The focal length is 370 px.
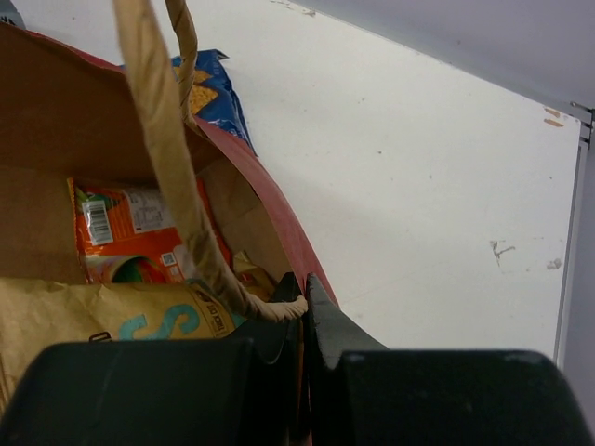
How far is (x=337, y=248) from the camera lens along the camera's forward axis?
1.467 feet

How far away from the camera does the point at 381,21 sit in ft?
1.82

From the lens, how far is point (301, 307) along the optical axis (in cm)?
10.4

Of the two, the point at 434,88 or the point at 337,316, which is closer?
the point at 337,316

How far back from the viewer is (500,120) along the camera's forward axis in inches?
21.14

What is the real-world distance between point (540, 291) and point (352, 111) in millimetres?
344

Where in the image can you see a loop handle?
[163, 139]

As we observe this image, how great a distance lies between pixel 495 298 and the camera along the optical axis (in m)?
0.46

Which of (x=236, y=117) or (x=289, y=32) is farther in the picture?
(x=289, y=32)

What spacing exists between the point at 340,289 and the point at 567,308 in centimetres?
31.2

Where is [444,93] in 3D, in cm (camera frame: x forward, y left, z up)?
(53.5, -20.6, 20.0)

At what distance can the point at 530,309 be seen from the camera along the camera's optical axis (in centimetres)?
46.2

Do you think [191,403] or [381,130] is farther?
[381,130]

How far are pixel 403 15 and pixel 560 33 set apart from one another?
0.702ft

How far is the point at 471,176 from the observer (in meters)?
0.50

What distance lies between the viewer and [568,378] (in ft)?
1.50

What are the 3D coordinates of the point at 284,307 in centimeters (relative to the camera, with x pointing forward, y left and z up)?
(10.5, 0.6, -2.2)

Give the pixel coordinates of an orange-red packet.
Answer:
(131, 233)

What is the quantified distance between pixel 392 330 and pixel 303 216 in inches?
6.80
